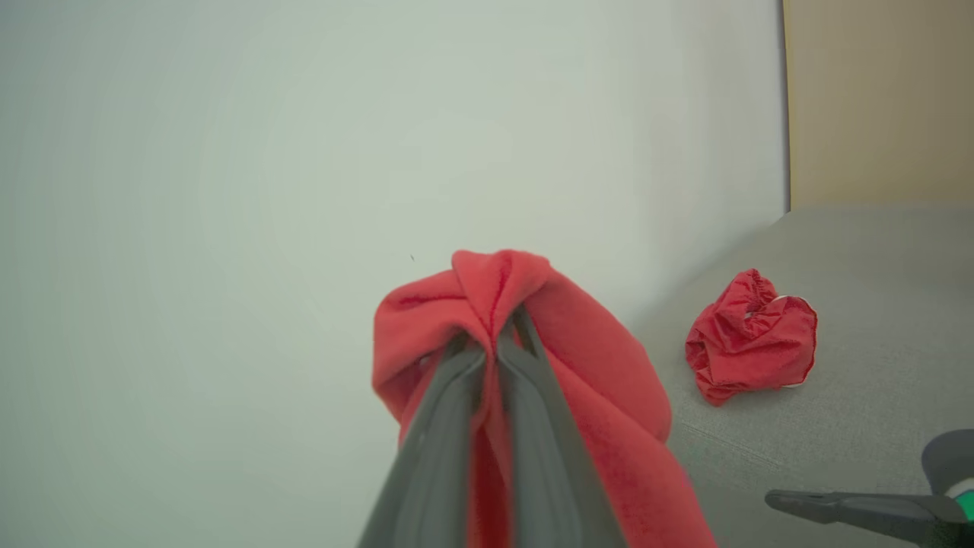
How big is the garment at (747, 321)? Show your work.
Real size ≈ 14.5 cm
Edge pixels: (735, 276), (765, 388)
Apparent size = √((765 − 735)² + (388 − 276)²) = 116 px
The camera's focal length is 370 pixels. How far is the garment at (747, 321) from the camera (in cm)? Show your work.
Distance from the camera = focal length × real size / apparent size = 370 × 14.5 / 116 = 46.2 cm
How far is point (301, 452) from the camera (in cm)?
50.5
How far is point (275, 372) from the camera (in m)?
0.478
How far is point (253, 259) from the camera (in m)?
0.450
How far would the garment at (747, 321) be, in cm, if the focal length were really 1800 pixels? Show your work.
Distance from the camera = focal length × real size / apparent size = 1800 × 14.5 / 116 = 225.0 cm
